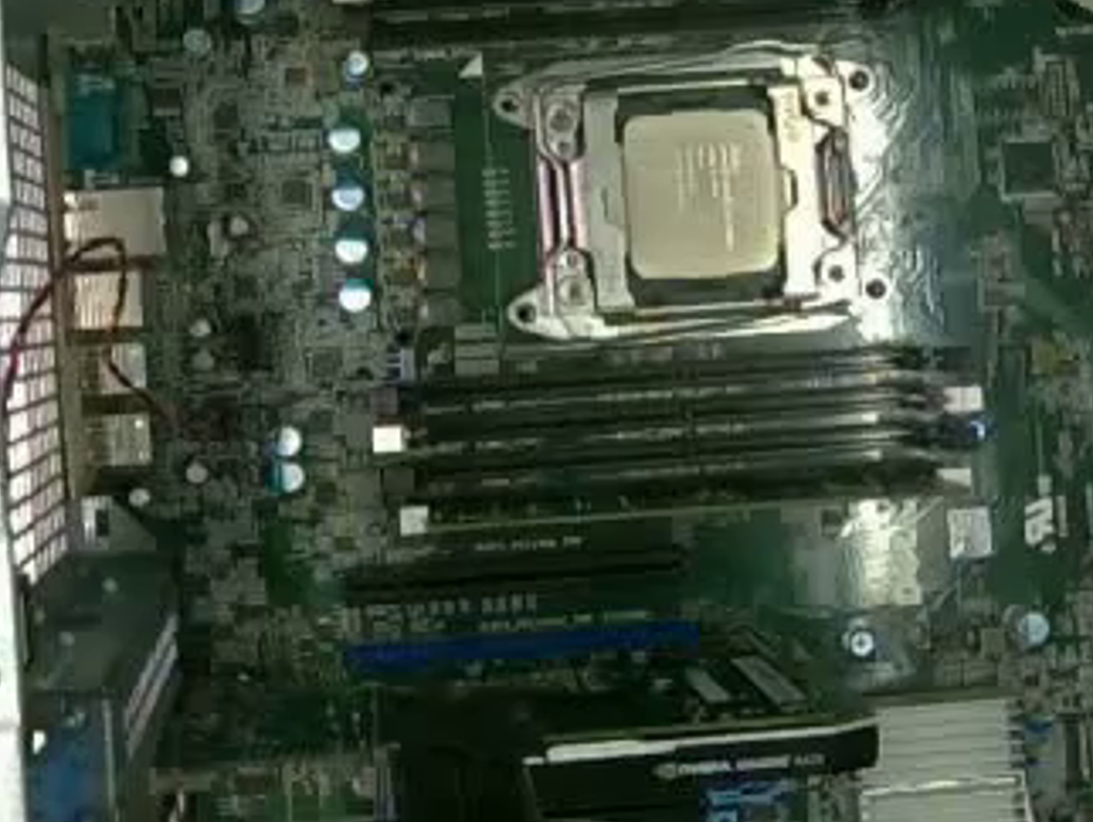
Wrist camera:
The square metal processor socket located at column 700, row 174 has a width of 4 cm.
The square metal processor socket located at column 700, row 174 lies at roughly 35 cm from the camera.
